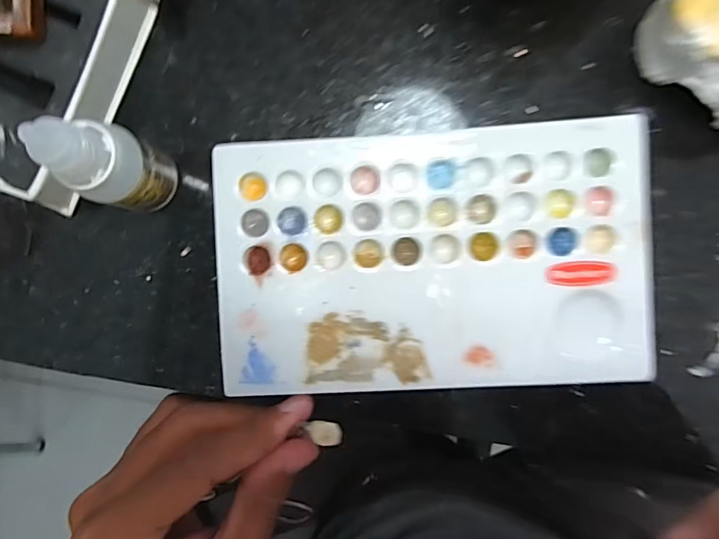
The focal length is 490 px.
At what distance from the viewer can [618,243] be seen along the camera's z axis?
18.2 cm

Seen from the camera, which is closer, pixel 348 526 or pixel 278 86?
pixel 278 86

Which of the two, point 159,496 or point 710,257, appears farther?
point 710,257

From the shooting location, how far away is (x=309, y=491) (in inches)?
15.97

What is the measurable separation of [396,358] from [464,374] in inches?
1.00

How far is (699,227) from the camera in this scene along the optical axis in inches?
7.62

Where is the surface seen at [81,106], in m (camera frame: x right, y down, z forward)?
(-0.098, -0.058, 0.167)

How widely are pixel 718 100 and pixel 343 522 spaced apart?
0.375 metres

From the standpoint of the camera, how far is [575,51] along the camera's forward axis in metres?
0.192

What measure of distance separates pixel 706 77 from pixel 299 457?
19.3 cm

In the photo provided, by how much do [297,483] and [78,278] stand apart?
0.281 meters

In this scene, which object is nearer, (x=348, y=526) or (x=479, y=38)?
(x=479, y=38)

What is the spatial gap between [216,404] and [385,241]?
0.302ft

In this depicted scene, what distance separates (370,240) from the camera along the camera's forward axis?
182 millimetres

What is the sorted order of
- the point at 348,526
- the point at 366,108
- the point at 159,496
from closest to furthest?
the point at 159,496, the point at 366,108, the point at 348,526

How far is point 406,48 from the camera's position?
190 millimetres

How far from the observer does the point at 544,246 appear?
182 mm

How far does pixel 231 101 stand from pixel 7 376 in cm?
112.0

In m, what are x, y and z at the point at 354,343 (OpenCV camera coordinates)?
(-0.002, 0.027, 0.182)

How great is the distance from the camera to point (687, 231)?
0.194 m

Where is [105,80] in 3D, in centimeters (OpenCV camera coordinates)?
(-9.4, -7.0, 17.6)

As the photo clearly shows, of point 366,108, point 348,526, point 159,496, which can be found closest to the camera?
point 159,496

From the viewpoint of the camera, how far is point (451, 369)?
0.598 feet
